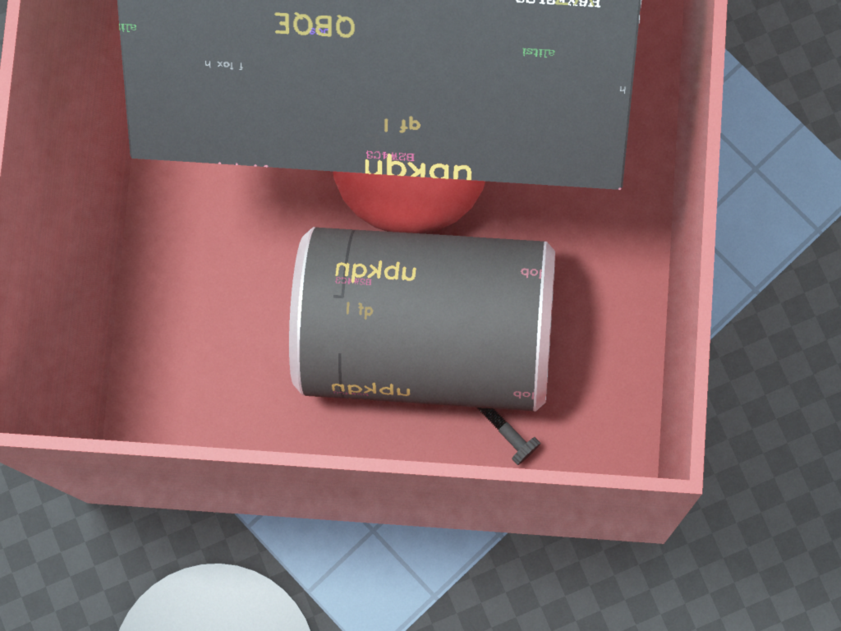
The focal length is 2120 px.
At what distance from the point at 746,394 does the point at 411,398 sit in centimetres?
15.5

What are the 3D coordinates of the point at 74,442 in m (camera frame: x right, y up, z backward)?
(-0.121, -0.044, -0.740)

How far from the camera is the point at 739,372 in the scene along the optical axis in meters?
0.953

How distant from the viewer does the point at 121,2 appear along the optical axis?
2.486 ft

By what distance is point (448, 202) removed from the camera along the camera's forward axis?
915 millimetres

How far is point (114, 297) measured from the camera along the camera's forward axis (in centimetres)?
96.6

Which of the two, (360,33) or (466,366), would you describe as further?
(466,366)

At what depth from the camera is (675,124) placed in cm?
97.3

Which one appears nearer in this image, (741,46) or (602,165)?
(602,165)

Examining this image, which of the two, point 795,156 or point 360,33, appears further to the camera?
point 795,156

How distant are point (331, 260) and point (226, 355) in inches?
3.67

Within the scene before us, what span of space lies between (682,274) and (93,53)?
264 mm

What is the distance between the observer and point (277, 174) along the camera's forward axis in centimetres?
97.9

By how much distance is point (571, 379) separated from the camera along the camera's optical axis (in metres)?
0.954

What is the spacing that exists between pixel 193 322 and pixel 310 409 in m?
0.068

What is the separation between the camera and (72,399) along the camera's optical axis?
2.939ft

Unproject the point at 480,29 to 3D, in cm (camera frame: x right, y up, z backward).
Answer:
(2.1, 10.2, -75.2)

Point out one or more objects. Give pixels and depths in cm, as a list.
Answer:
- can [421,318]: 88.8 cm
